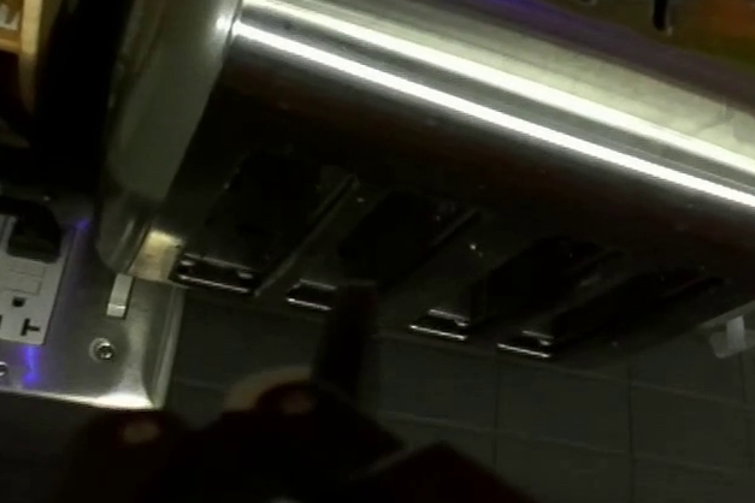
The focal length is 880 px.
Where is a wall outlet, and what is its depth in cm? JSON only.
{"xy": [12, 320], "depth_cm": 44.0}
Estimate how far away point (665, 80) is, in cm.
31.9
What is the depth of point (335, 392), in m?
0.12
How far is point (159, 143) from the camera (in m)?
0.32
